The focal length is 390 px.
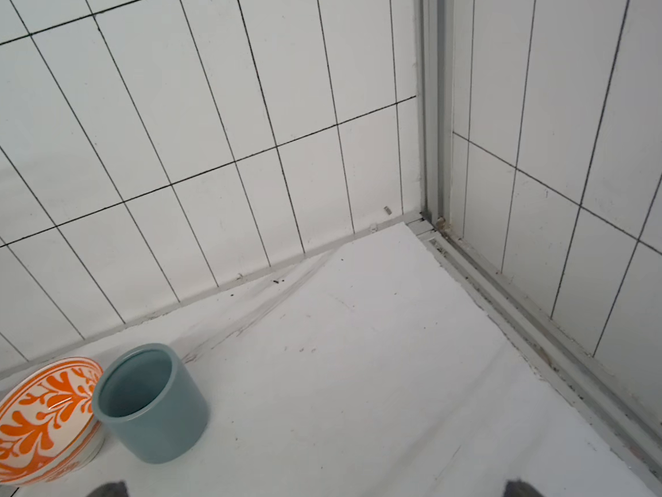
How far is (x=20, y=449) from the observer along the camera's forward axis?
32.8 centimetres

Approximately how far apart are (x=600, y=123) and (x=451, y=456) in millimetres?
261

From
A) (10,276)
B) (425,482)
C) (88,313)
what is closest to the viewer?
(425,482)

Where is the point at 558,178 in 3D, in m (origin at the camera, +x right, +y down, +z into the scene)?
(0.201, -0.056, 0.362)

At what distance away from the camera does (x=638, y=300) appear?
31.8cm

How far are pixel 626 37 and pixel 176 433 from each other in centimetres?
42.7

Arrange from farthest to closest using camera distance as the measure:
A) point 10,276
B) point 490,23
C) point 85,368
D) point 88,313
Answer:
point 88,313 > point 10,276 > point 490,23 > point 85,368

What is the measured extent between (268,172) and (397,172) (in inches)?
6.80

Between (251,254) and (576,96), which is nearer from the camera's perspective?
(576,96)

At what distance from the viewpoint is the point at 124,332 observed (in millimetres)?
477

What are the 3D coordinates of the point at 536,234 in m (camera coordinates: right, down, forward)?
(0.208, -0.011, 0.407)

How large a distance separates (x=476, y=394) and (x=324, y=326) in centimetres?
16.6

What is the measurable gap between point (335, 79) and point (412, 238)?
0.664ft

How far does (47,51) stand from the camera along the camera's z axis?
0.354 m

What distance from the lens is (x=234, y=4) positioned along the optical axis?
0.387m

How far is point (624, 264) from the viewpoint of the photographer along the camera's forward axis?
320 mm

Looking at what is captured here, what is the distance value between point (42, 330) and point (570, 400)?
59.1 centimetres

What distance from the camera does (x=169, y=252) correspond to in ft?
1.575

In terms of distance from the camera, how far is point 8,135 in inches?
14.62

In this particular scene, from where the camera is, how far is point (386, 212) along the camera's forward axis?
21.89 inches

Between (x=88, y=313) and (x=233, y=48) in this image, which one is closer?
(x=233, y=48)

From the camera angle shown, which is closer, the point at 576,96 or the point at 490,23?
the point at 576,96

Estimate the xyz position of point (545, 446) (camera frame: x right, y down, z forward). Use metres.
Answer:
(0.162, 0.141, 0.290)
